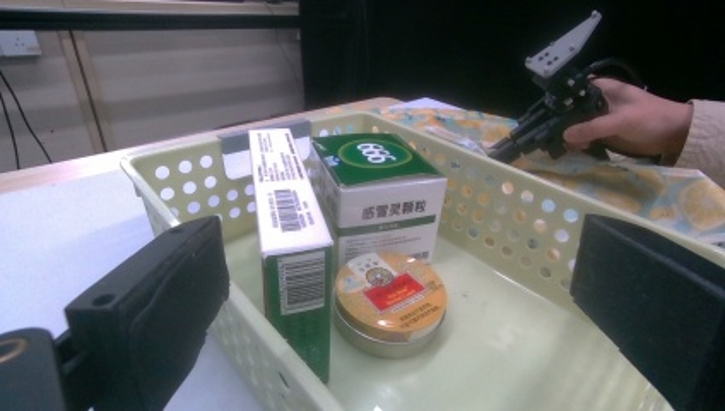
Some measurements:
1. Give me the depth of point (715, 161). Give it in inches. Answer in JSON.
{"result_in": 15.3}
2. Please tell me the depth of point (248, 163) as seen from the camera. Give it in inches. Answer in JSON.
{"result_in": 11.3}
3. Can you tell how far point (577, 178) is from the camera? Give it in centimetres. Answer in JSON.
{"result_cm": 43.9}
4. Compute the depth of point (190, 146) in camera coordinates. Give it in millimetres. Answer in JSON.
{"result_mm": 253}
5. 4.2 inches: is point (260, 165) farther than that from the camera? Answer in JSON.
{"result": true}
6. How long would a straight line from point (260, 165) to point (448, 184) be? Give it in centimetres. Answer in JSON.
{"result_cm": 15.6}
